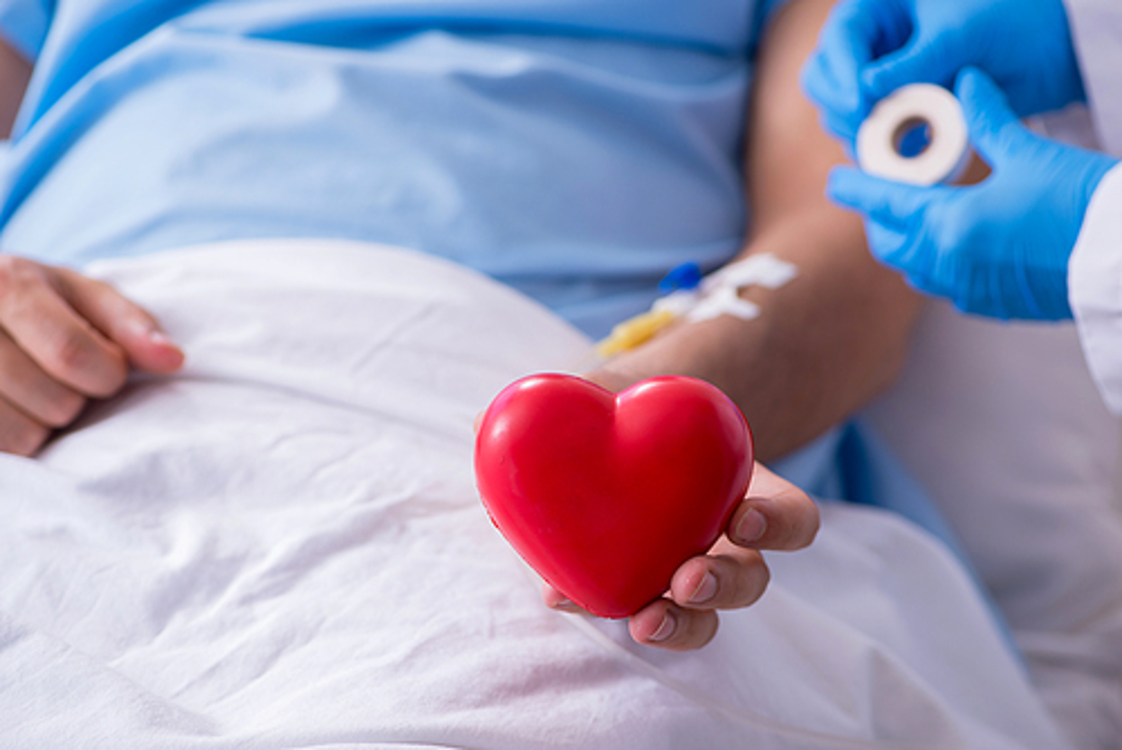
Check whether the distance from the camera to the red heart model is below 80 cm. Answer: Yes
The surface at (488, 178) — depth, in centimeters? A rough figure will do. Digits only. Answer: 62
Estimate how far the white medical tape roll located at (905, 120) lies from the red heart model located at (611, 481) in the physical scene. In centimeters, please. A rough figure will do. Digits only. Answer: 28
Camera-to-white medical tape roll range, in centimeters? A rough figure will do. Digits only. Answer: 57
